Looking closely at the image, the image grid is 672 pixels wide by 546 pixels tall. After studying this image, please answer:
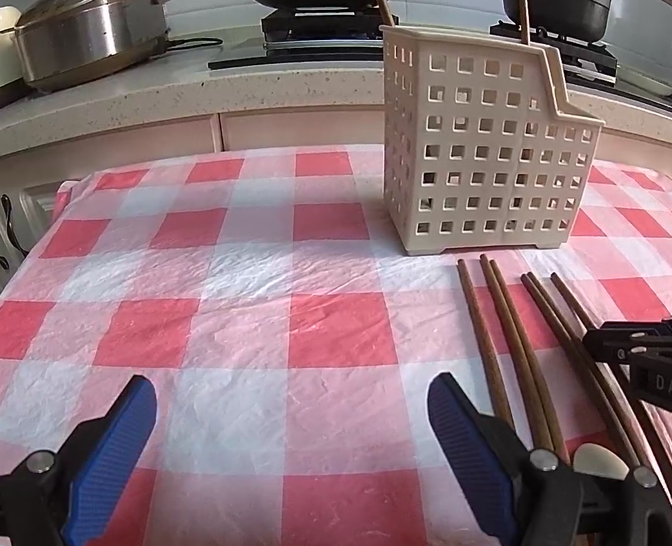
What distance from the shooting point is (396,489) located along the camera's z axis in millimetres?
147

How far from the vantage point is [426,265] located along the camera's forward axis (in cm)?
26.8

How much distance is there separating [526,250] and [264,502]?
251 millimetres

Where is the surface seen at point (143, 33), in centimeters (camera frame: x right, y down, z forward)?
(-34.6, -45.3, 58.3)

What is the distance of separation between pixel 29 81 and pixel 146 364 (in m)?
0.662

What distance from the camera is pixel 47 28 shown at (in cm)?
43.2

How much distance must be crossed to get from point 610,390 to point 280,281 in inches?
8.35

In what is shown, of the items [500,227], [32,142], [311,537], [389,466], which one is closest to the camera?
[311,537]

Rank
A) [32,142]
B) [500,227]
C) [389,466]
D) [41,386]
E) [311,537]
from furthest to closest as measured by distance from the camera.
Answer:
[32,142]
[500,227]
[41,386]
[389,466]
[311,537]

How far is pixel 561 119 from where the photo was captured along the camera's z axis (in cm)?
21.4

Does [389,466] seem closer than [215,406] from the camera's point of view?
Yes

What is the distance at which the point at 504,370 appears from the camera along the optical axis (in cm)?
19.5

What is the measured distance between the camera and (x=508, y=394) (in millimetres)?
183

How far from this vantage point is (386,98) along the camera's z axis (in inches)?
10.63

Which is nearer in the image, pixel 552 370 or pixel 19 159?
pixel 552 370

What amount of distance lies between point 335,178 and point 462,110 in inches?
7.14

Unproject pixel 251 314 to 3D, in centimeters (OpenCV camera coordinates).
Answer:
(-4.9, 2.4, 22.7)

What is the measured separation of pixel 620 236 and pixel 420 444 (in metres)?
0.294

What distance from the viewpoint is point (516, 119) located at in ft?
0.709

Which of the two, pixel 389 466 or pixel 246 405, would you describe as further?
pixel 246 405

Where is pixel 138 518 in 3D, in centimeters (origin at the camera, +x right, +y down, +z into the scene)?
(-7.9, 10.3, 12.8)

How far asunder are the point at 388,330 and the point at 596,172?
16.21 inches

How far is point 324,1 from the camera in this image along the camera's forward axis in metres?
0.521
